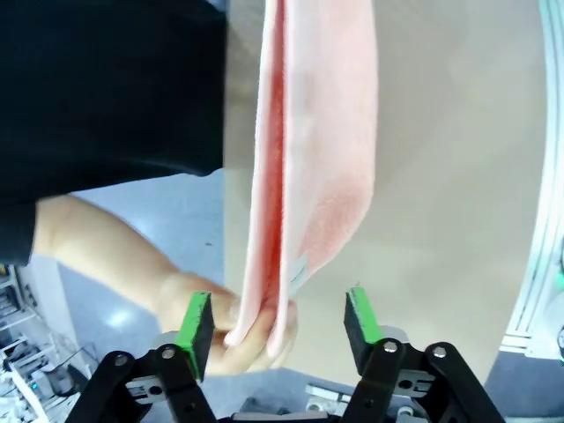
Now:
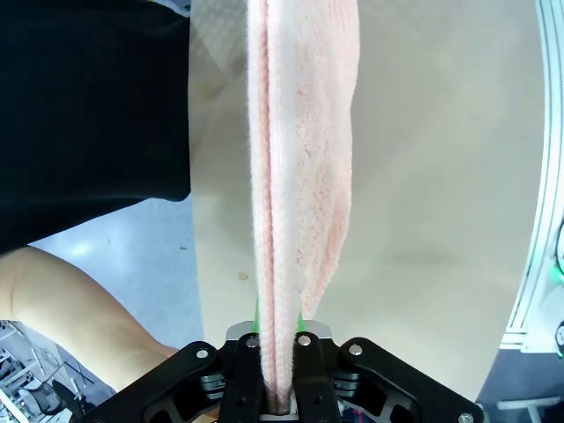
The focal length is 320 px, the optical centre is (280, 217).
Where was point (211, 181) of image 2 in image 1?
[242, 171]
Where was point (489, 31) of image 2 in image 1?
[497, 45]
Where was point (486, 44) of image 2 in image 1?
[493, 57]
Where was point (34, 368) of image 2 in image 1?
[50, 353]
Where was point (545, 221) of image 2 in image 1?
[552, 227]
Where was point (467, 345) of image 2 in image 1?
[470, 339]
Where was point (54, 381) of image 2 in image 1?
[69, 365]
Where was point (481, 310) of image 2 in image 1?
[484, 305]
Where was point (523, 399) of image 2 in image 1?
[530, 416]
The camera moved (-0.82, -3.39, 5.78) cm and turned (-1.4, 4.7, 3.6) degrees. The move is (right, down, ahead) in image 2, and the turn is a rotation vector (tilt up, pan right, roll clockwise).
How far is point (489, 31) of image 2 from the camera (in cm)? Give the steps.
Same point in image 1: (497, 45)
Lens distortion: too large to triangulate
Depth ~ 34.9 cm
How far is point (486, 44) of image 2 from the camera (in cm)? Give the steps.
Same point in image 1: (493, 57)
Lens distortion: too large to triangulate
Depth ~ 35.8 cm
